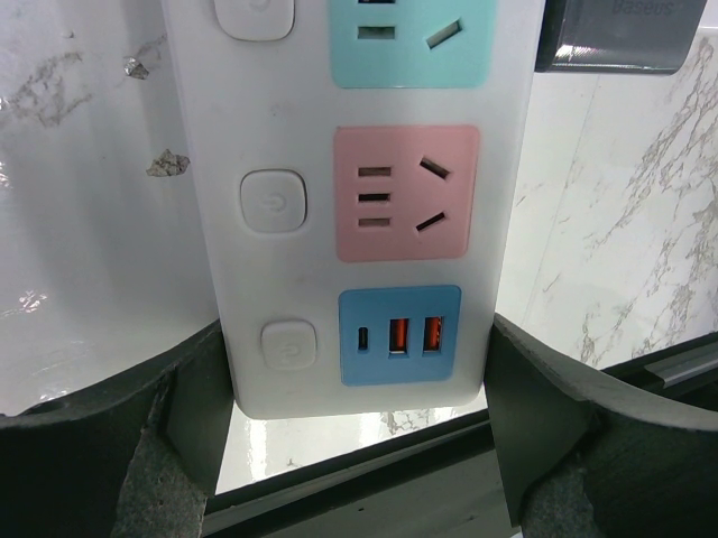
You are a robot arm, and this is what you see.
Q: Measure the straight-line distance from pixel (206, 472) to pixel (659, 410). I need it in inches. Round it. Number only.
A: 4
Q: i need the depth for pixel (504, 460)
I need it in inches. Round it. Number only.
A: 5
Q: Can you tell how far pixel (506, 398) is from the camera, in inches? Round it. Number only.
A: 5
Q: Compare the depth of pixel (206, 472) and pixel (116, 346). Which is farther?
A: pixel (116, 346)
